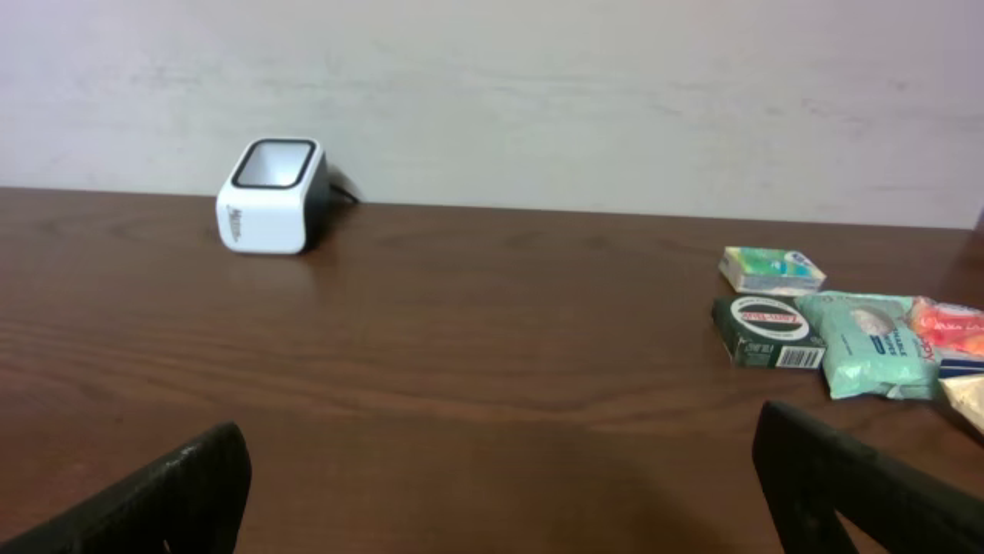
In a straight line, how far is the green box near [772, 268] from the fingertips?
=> Approx. 44.1 cm.
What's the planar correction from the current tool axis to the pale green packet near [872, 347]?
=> 27.0 cm right, 12.0 cm down.
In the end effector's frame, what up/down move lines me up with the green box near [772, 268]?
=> 11.0 cm down.
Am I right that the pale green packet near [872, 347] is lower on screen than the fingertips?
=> No.
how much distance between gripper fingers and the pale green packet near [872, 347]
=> Approx. 37.1 cm.
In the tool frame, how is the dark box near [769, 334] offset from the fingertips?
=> 20.8 cm right, 12.3 cm down, 24.7 cm forward.
